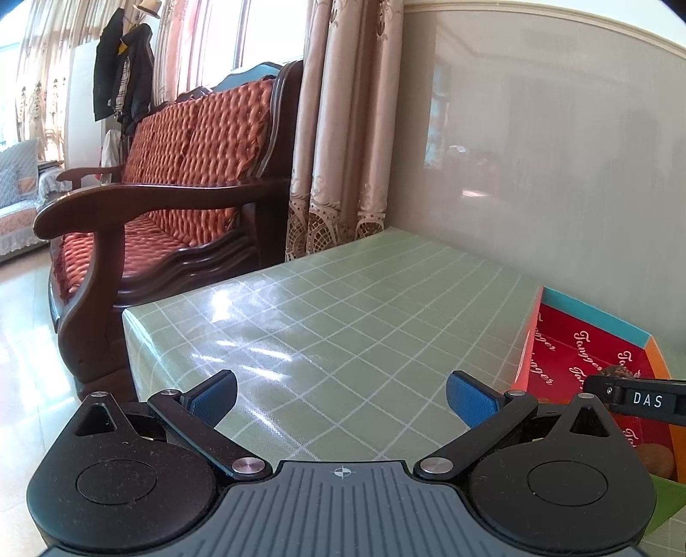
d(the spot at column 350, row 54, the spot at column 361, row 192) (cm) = 30.3
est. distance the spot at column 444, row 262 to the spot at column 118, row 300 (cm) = 61.2
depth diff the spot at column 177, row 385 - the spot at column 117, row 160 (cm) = -139.0
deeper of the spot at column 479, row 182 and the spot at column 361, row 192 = spot at column 361, row 192
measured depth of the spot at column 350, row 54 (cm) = 50.3
